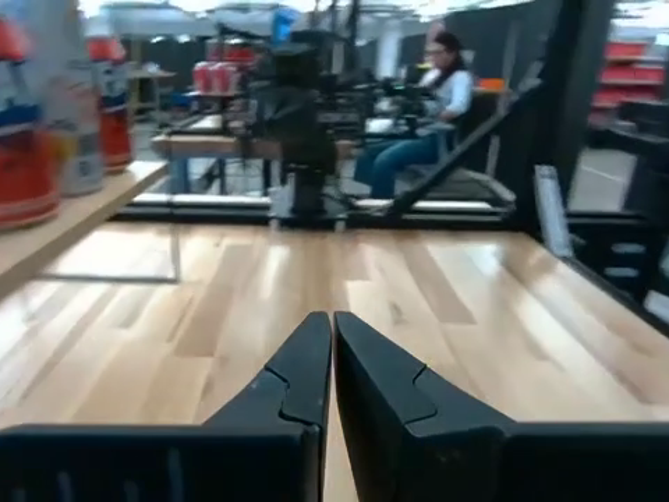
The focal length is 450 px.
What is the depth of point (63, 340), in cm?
43.2
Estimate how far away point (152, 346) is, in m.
0.427
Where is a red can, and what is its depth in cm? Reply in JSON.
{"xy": [105, 48], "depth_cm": 39.9}
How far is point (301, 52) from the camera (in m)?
0.554
